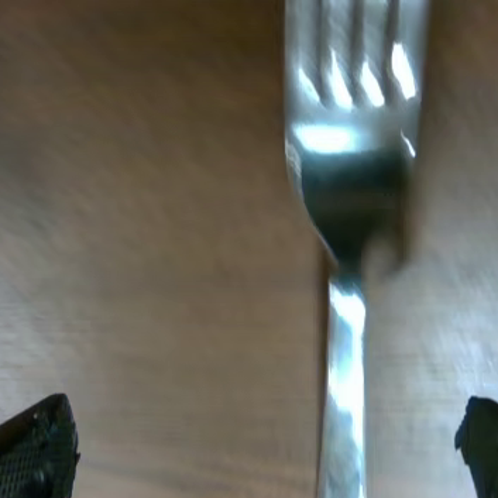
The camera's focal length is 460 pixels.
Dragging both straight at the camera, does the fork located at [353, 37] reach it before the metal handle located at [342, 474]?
yes
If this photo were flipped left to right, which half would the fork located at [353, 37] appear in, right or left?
left
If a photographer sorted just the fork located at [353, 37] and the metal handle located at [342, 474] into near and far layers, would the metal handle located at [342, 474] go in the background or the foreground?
the background
